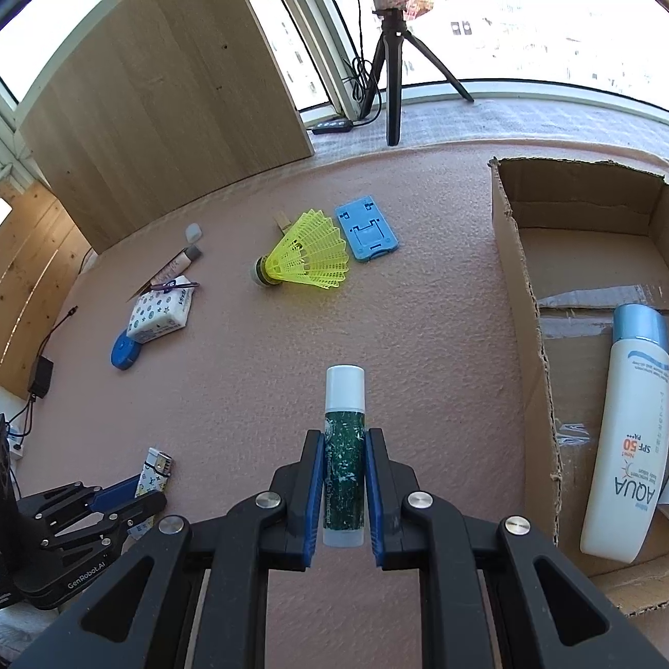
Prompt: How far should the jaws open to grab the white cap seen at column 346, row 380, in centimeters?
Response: Maybe 1.5 cm.

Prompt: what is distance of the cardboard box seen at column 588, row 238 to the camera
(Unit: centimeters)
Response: Its depth is about 17.9 cm.

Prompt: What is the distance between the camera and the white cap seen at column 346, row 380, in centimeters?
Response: The camera is 12.6 cm from the white cap seen at column 346, row 380.

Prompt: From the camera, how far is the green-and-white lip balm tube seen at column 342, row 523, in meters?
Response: It's 0.101 m away.

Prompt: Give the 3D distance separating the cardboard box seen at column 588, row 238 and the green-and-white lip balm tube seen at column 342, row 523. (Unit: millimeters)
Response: Just about 256 mm.

